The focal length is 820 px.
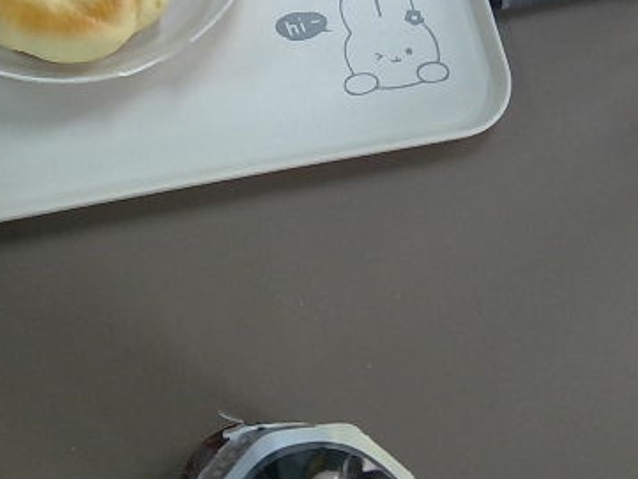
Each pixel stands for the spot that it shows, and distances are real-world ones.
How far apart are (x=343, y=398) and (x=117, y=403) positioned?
0.10 metres

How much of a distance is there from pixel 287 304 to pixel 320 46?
0.14m

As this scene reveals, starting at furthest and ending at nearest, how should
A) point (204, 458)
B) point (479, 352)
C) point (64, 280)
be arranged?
point (479, 352), point (64, 280), point (204, 458)

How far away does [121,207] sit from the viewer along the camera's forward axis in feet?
1.28

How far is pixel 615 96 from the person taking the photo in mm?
447

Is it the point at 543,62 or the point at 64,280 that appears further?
the point at 543,62

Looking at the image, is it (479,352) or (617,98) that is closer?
(479,352)

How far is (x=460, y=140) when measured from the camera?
427mm

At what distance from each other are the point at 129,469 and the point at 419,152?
0.674 feet

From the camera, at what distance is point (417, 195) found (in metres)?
0.42

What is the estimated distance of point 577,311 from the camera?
16.34 inches

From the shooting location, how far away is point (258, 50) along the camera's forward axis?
418 mm

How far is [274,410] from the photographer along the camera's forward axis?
1.246ft

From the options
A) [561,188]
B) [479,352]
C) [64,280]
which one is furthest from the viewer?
[561,188]

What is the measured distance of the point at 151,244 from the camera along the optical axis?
0.39m

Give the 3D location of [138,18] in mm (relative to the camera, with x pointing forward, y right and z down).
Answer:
(385, -85, -105)

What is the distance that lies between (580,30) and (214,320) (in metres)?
0.26

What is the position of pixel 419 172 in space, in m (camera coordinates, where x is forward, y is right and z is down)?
(0.419, 0.051, -0.034)

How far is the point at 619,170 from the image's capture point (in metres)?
0.44

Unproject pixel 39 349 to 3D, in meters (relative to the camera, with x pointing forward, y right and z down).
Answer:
(0.370, -0.125, 0.049)

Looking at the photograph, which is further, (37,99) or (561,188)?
(561,188)

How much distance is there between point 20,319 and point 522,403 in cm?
23.7

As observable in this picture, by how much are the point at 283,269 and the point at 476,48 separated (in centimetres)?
16.1
